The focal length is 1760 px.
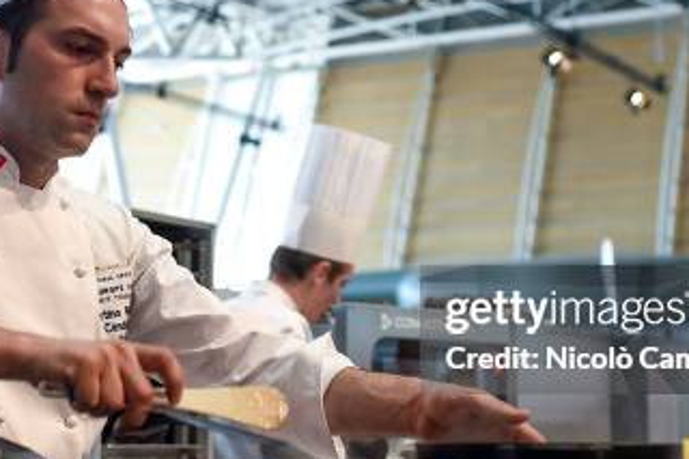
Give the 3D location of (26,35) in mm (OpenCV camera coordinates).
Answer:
(-388, -237, 2132)

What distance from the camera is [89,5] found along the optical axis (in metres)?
2.15

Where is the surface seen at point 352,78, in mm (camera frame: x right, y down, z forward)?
(78, -1555, 18098)

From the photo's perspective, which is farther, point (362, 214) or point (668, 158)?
point (668, 158)

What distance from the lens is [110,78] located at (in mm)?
2105

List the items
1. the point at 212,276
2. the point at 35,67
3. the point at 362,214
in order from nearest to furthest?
1. the point at 35,67
2. the point at 212,276
3. the point at 362,214

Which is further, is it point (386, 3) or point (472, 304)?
point (386, 3)

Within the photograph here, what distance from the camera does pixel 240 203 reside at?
57.8 ft

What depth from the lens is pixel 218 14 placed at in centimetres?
1592

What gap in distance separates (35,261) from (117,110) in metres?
16.2

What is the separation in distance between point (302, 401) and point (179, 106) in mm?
16370

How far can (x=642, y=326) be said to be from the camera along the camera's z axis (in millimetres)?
3732

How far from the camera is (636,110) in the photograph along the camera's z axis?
1560 centimetres

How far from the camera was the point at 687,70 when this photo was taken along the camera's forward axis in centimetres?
1654

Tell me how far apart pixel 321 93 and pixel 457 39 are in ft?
5.45

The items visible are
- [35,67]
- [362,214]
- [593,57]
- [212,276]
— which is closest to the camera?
[35,67]

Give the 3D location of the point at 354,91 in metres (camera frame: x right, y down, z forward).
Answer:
(0.10, -1.41, 17.99)

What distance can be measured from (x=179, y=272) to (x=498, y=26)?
14936 millimetres

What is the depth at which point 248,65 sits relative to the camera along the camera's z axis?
17820mm

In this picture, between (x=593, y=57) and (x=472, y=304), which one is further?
(x=593, y=57)

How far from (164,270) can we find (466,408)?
57 cm

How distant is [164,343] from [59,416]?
0.21 m

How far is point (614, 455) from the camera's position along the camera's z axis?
4.95 ft
